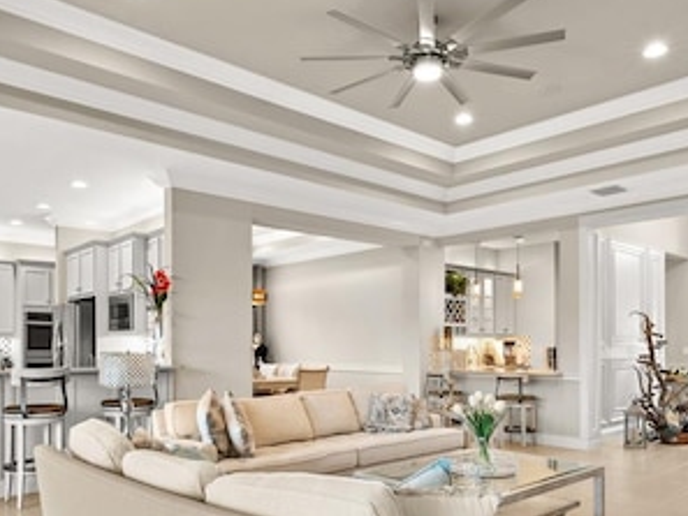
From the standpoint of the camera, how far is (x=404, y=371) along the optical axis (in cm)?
866

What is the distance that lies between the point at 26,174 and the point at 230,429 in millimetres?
3216

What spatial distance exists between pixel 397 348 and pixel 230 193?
3.92 metres

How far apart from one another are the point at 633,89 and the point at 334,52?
2414 millimetres

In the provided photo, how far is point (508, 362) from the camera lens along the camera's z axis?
9209 millimetres

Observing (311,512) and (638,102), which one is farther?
(638,102)

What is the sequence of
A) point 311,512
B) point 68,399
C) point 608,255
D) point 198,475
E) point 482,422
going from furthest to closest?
point 608,255
point 68,399
point 482,422
point 198,475
point 311,512

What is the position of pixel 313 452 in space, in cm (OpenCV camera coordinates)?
(-22, 144, 456)

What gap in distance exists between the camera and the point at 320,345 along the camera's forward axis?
34.2 ft

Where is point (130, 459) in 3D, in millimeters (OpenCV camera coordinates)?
(-851, 808, 2449)

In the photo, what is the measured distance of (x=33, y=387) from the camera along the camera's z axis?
544 cm

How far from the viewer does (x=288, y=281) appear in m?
11.3

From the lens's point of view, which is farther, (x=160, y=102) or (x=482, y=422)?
(x=160, y=102)

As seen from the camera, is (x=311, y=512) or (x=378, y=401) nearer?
(x=311, y=512)

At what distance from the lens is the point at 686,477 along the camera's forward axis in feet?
18.9

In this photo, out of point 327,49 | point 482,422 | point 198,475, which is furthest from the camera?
point 327,49

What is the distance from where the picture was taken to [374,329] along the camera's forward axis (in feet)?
31.5

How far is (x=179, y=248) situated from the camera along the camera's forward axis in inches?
233

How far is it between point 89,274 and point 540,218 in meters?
5.38

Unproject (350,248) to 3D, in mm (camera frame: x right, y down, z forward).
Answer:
(94, -87, 9941)

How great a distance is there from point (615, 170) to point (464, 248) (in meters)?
3.88

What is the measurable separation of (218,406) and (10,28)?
104 inches

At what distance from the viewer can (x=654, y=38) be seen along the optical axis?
4444mm
